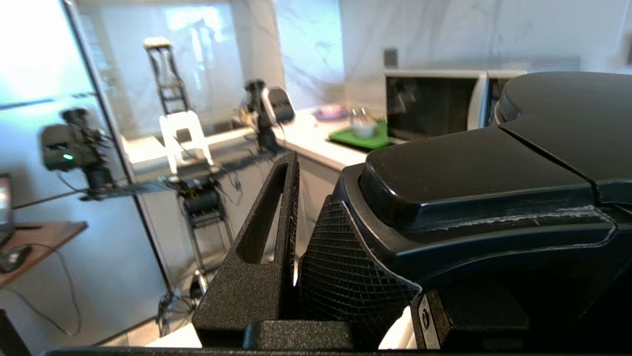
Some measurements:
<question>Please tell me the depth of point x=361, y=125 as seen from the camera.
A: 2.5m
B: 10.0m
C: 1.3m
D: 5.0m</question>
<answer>C</answer>
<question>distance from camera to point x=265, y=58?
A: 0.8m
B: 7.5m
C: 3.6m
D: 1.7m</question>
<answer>D</answer>
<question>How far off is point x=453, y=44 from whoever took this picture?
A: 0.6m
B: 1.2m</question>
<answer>B</answer>
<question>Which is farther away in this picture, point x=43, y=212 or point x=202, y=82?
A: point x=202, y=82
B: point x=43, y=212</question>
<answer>A</answer>
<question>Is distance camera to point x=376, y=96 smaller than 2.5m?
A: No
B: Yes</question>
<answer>B</answer>
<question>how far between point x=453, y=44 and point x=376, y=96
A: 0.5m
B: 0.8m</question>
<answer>A</answer>
